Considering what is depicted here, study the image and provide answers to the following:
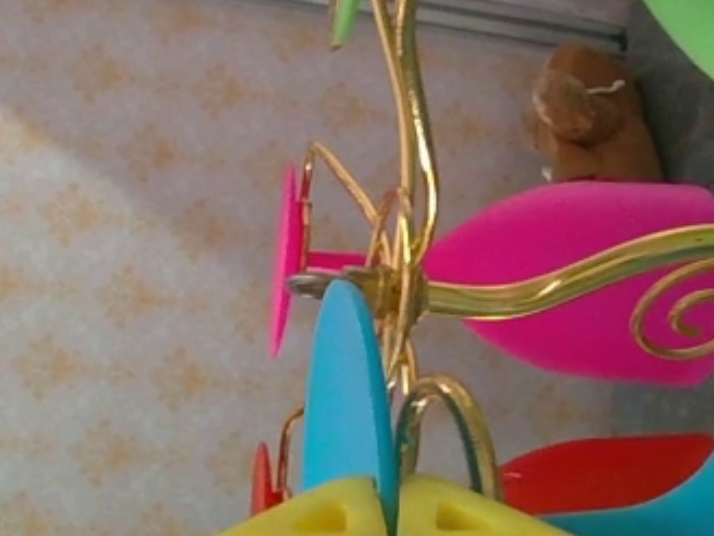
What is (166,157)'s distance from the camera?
84.0cm

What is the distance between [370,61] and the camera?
881 mm

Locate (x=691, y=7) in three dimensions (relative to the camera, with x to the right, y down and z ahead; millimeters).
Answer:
(71, -55, 173)

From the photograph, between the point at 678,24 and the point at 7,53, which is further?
the point at 7,53

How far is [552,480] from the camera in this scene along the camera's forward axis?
0.296 m

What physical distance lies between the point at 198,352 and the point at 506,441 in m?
0.318

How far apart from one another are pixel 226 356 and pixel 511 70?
0.424 meters

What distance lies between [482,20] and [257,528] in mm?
857

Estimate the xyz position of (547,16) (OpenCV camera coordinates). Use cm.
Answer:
(20.5, -27.0, 88.3)

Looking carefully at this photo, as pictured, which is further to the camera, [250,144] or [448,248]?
[250,144]

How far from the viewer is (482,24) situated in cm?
87.7

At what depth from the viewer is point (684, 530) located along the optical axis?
12.7 cm

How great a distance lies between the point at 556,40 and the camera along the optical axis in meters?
0.893

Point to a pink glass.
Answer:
[565,341]

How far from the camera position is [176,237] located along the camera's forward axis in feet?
2.737

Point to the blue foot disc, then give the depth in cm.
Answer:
(350, 389), 12.0 cm

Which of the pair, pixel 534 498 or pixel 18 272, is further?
pixel 18 272

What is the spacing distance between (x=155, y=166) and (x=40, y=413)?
25.3cm

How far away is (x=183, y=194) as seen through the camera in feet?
2.752
